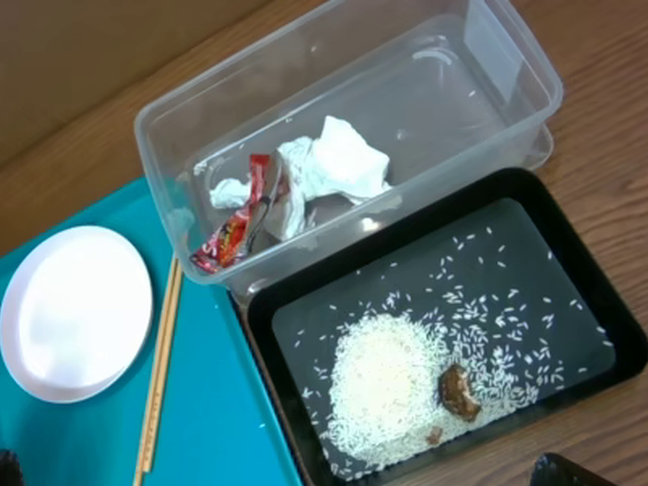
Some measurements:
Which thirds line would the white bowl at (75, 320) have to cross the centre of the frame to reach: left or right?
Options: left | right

right

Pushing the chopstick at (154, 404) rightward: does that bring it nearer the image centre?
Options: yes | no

yes

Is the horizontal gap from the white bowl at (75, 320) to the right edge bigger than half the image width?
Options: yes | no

yes

